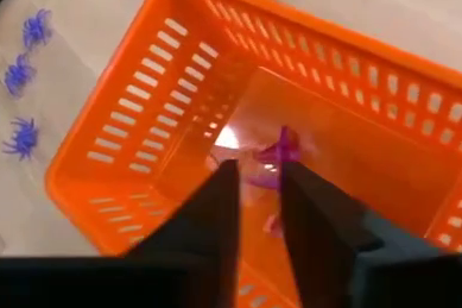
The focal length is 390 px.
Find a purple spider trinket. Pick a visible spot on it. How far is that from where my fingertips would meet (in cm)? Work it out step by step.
Where the fingertips would meet: pixel (264, 174), depth ≈ 10.9 cm
Purple spider trinket: pixel (23, 144), depth ≈ 26.5 cm
Forward = object depth - fingertip depth = 26.5 - 10.9 = 15.6 cm
Right of the fingertips ≈ -15.2 cm
Down from the fingertips ≈ 0.6 cm
Total distance = sqrt(forward^2 + right^2 + down^2) = sqrt(15.6^2 + (-15.2)^2 + 0.6^2) = 21.8 cm
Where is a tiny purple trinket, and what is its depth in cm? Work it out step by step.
Position in the image: (20, 73)
Opposite edges: (8, 89), (27, 62)
Size in pixels = sqrt((27 - 8)^2 + (89 - 62)^2) = 33 px
Real size ≈ 2.5 cm
Distance = focal length * real size / size in pixels = 390 * 2.5 / 33 = 29.5 cm
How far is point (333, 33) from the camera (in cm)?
12.6
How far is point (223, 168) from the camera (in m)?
0.097
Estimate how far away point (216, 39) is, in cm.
19.3
